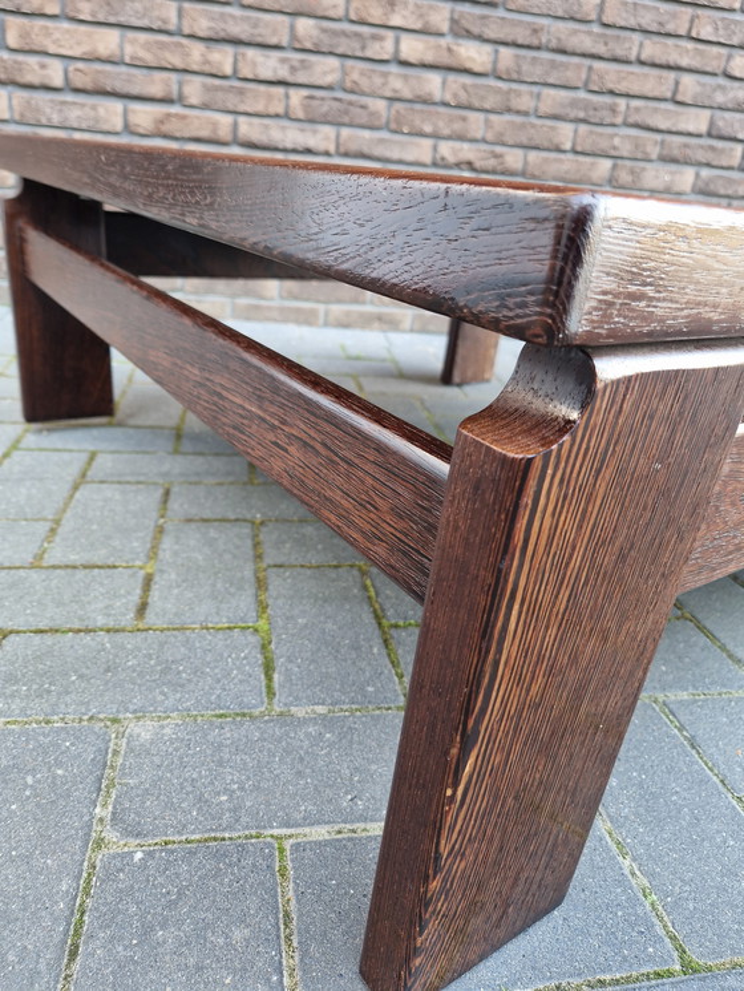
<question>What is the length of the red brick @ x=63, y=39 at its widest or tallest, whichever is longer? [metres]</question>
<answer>Around 0.181 metres, longest side.</answer>
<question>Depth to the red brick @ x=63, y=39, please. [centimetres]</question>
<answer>The red brick @ x=63, y=39 sits about 154.2 centimetres away.</answer>
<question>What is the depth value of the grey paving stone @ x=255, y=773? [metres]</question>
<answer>About 0.730 metres from the camera.</answer>
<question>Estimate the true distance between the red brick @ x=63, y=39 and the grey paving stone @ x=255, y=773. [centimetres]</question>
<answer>Best guess: 130.3 centimetres.</answer>
